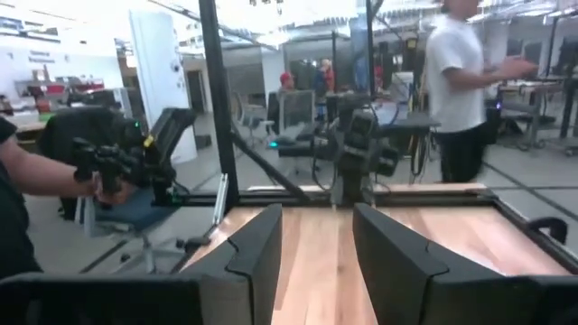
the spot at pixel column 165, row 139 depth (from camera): 0.9 m
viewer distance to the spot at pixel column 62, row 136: 1.5 m
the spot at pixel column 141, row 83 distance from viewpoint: 4.0 m
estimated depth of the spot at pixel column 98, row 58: 4.5 m
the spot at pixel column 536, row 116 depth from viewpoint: 4.5 m
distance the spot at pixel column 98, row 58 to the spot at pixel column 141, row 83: 1.1 m
